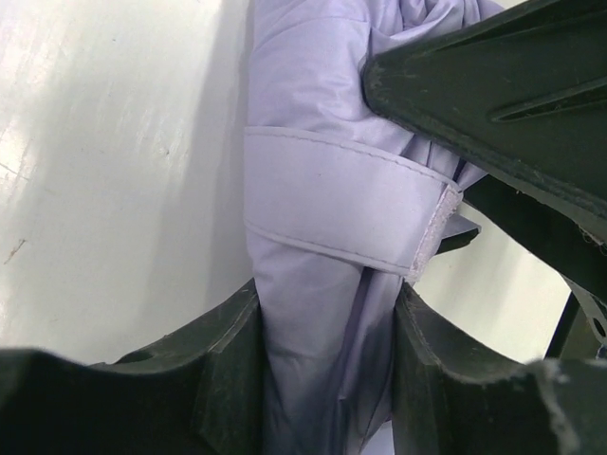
What depth would a depth sensor at the camera report for pixel (479, 262)?
22.0 cm
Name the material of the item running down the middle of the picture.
lavender stitched fabric
Check whether the distance from the camera to pixel (43, 106) exceeds 30 cm.
no
Identify whichever of pixel (568, 317) and the spot at (310, 76) lies farther from the camera.
pixel (568, 317)
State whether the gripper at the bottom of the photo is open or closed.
closed on some fabric
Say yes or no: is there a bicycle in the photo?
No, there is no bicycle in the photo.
Which object lies further away from the lens, pixel (161, 254) or pixel (397, 118)?
pixel (161, 254)
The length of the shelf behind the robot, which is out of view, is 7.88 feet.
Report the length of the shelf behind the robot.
The shelf behind the robot is 7.88 feet long.
